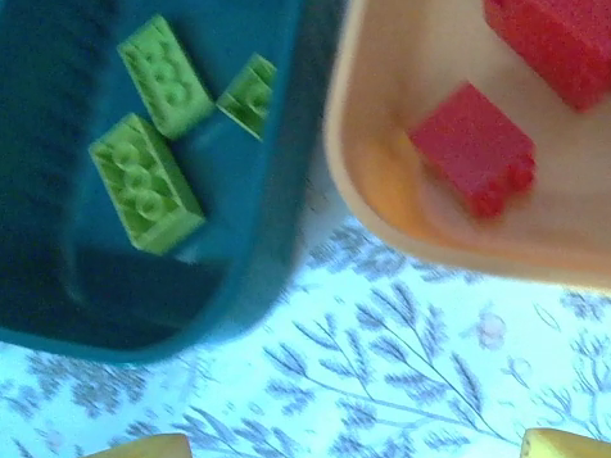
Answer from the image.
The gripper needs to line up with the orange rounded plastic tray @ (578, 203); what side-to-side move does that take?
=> right by 9.4 centimeters
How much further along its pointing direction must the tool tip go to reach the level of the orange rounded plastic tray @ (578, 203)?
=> 12.7 centimeters
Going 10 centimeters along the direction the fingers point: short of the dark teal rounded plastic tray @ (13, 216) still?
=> yep
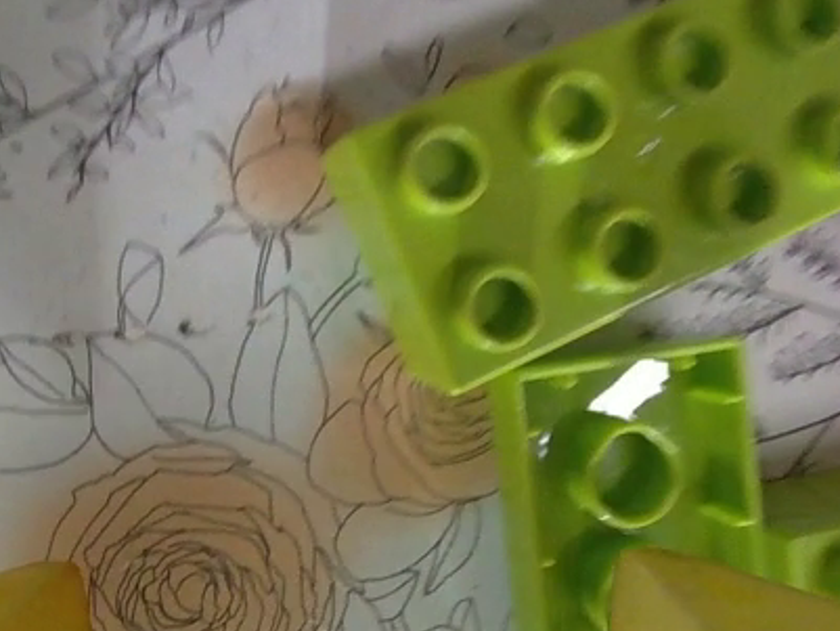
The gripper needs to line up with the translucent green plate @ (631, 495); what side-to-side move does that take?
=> right by 3.7 centimeters
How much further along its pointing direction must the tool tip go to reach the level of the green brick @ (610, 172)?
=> 2.0 centimeters
